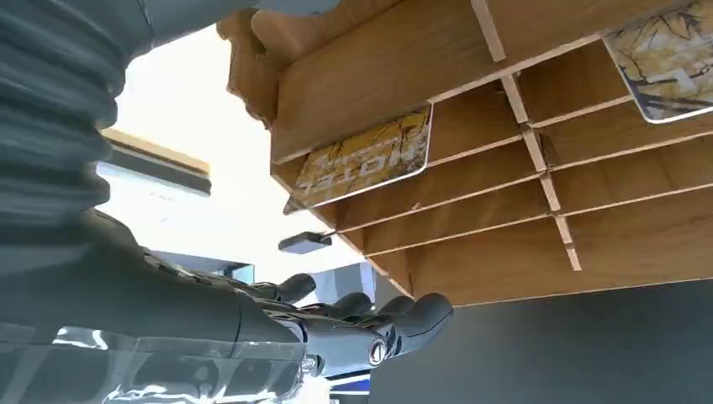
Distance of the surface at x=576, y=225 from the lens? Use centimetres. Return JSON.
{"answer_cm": 19.9}
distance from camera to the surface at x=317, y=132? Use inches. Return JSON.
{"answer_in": 5.9}
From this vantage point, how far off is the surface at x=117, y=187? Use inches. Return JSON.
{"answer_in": 11.5}
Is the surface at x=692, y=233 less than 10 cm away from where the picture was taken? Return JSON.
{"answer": false}
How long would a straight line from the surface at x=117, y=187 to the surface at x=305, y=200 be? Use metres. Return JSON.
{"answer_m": 0.243}
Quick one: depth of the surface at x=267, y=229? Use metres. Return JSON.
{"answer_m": 0.506}
